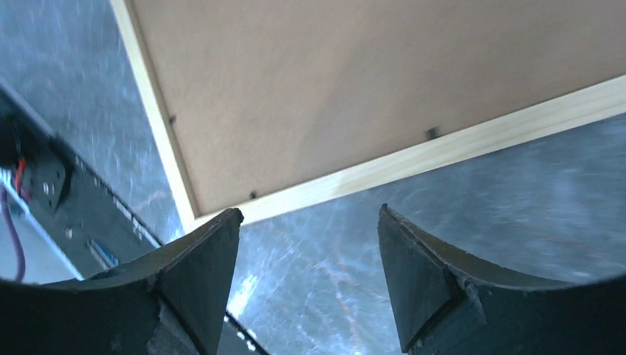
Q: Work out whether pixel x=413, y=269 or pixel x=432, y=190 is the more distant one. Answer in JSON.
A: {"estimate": "pixel x=432, y=190"}
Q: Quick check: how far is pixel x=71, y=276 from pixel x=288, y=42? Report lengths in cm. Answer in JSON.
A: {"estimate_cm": 36.8}
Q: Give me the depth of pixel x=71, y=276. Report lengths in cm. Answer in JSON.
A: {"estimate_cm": 36.7}
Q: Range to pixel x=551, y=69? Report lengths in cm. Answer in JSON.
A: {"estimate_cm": 15.3}
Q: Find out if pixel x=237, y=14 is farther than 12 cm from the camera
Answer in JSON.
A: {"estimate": true}
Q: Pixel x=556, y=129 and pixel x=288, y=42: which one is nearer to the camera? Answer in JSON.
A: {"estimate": "pixel x=556, y=129"}
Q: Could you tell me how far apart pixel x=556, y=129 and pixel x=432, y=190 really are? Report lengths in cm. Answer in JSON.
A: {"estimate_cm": 6.6}
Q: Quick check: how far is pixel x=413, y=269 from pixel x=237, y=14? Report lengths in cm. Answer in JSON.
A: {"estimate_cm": 20.7}
